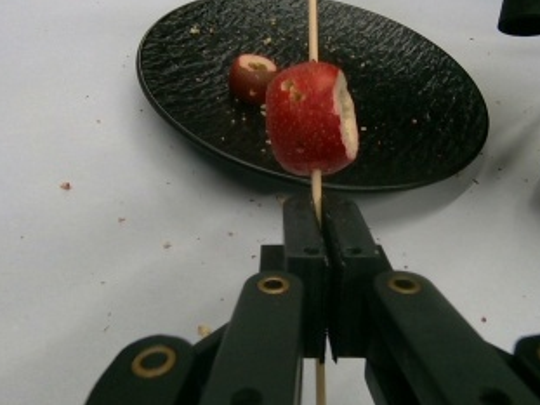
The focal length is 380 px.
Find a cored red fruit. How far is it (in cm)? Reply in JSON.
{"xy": [254, 70], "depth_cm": 20.1}
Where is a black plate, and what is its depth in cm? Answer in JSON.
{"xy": [419, 103], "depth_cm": 23.7}
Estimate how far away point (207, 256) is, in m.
0.16
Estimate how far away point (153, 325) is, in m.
0.13
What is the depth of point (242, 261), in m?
0.16
